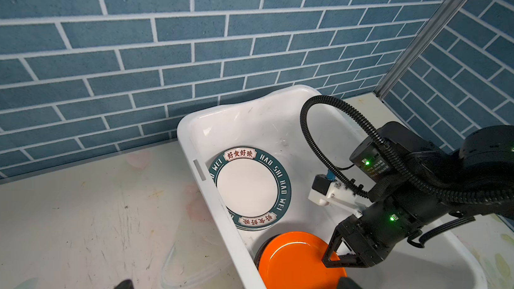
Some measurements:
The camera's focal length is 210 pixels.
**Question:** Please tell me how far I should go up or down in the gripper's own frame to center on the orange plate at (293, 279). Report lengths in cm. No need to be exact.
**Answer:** Go 25 cm down.

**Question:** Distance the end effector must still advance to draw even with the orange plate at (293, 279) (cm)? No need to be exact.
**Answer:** The orange plate at (293, 279): 19 cm.

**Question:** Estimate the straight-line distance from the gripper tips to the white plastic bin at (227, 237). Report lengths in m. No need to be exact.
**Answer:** Close to 0.18 m.

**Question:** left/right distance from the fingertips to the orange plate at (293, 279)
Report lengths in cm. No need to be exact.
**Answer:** It comes to 11 cm right.

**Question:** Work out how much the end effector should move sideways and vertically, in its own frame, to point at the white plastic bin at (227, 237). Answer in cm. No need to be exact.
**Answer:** You'd move 1 cm left and 11 cm down.

